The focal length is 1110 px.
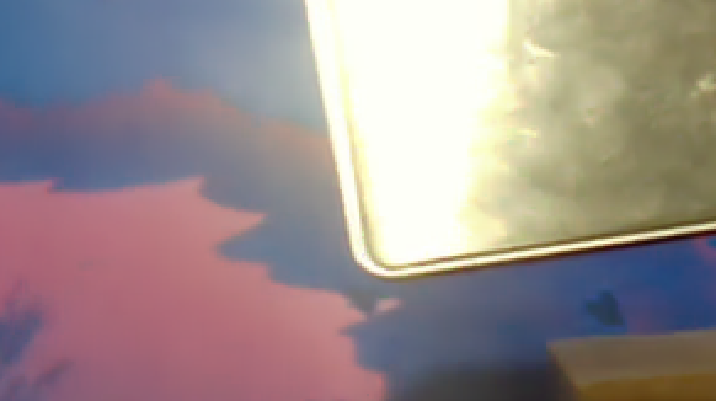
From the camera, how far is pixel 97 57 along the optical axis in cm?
24.3

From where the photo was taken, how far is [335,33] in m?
0.23

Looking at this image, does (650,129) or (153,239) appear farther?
(153,239)

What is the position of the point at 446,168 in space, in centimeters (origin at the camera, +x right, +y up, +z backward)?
(1.8, 0.7, -22.8)

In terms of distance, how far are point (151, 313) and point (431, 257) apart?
0.204ft

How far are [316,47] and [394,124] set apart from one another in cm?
2.4

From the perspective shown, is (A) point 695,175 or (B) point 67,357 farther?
(B) point 67,357

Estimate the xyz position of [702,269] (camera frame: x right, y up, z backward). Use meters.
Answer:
(0.076, -0.015, -0.239)

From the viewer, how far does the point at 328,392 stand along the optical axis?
244mm

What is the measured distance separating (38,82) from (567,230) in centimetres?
11.5

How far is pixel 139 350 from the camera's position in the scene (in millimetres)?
246

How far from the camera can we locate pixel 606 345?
7.97 inches

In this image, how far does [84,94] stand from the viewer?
244 mm

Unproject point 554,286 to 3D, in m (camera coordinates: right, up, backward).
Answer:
(0.043, -0.019, -0.241)

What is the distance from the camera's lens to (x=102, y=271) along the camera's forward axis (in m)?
0.24

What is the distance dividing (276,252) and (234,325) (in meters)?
0.02

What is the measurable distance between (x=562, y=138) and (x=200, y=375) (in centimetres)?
9.3

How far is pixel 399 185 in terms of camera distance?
23.0 cm

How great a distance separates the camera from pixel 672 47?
0.731 feet

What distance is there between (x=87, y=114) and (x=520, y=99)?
91 mm
